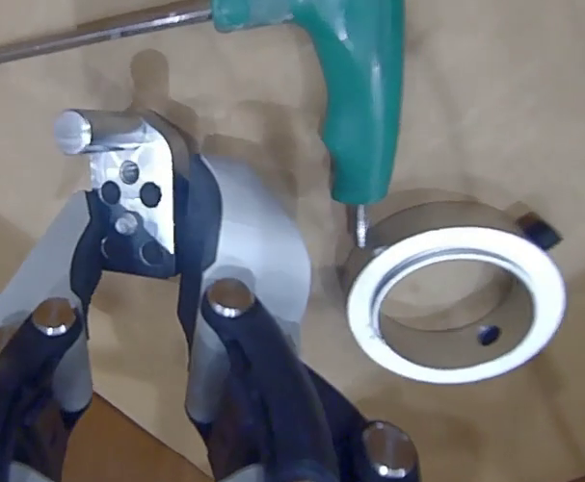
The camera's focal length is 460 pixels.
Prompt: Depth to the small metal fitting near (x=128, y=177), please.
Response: Somewhere near 4.1 in.

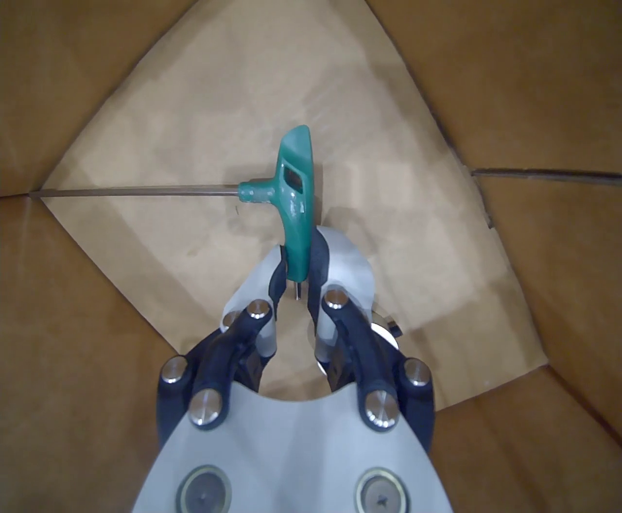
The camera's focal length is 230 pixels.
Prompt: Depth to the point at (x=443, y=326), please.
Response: Somewhere near 5.5 in.

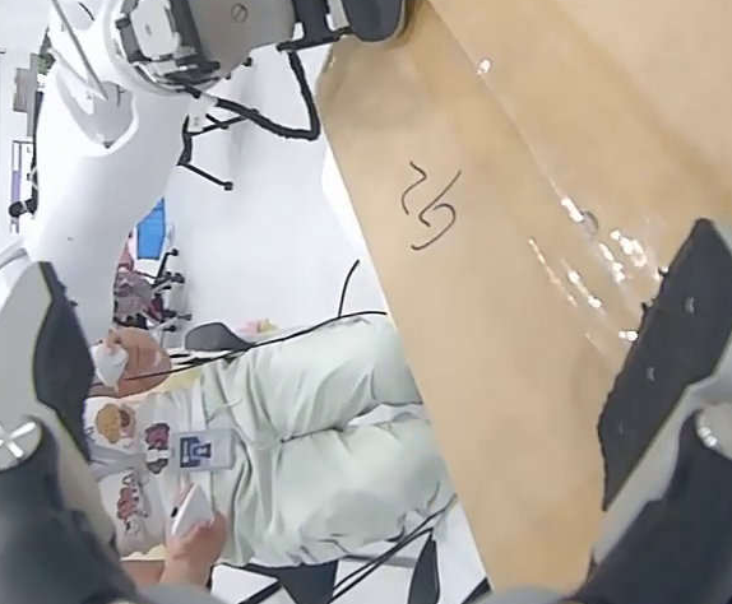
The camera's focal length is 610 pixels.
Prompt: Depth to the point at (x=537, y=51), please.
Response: Somewhere near 7.4 in.

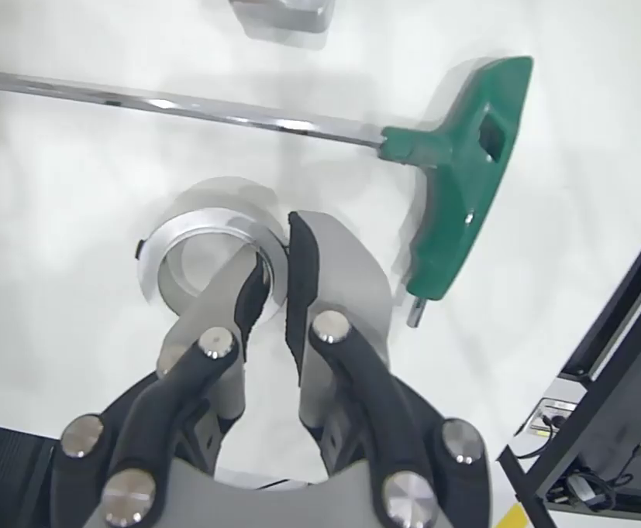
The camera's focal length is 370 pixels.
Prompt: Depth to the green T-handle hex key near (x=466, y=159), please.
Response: Somewhere near 4.3 in.

